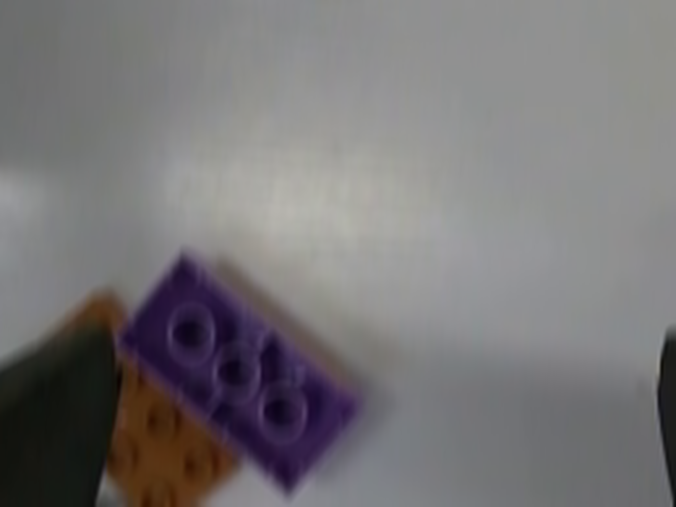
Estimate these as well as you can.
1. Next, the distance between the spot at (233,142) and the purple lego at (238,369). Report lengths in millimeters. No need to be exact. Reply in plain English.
About 65 mm, straight-line.
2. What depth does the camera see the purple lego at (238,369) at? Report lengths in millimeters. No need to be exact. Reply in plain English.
The depth is 280 mm.
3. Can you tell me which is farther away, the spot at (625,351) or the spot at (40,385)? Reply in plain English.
The spot at (625,351), I'd say.
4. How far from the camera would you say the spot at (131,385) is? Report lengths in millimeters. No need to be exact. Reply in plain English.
Close to 288 mm.
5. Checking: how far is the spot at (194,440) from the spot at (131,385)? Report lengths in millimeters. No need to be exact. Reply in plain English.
23 mm
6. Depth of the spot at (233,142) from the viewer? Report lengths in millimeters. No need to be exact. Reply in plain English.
That's 296 mm.
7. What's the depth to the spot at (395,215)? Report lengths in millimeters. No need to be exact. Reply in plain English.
Somewhere near 289 mm.
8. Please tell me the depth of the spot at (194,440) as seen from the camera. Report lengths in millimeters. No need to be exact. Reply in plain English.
It's about 289 mm away.
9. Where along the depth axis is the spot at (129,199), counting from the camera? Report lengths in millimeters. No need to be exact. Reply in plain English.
The camera is 301 mm from the spot at (129,199).
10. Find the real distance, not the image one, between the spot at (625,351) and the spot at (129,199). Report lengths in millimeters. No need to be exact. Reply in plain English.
Looks like 147 mm.
